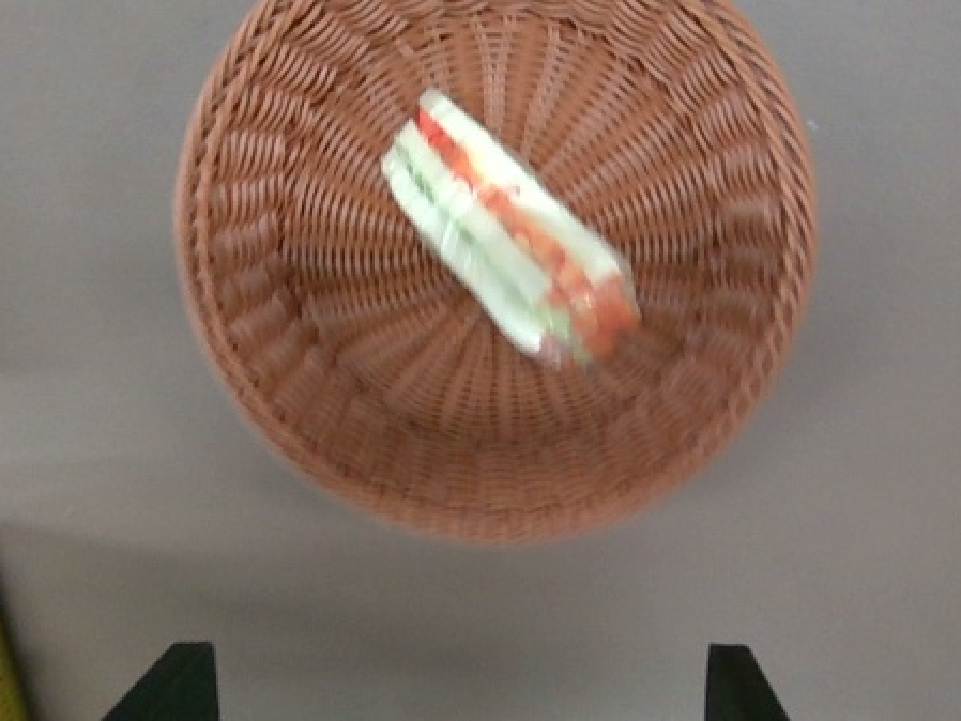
Operator: Which word should go in the gap of 'in real life, the basket at (270,358) is ___ than the sandwich', bigger or smaller?
(A) smaller
(B) bigger
Robot: (B) bigger
Operator: If the basket at (270,358) must leave the photo by the nearest side, which way does it travel, left or right?
(A) right
(B) left
Robot: (B) left
Operator: With only a small cloth at hand, which would be harder to cover completely, the basket at (270,358) or the sandwich?
(A) the basket
(B) the sandwich
Robot: (A) the basket
Operator: In normalised coordinates running from -1 at the left edge to +1 at the right edge, is the basket at (270,358)'s horizontal coordinate positive or negative?
(A) positive
(B) negative
Robot: (B) negative
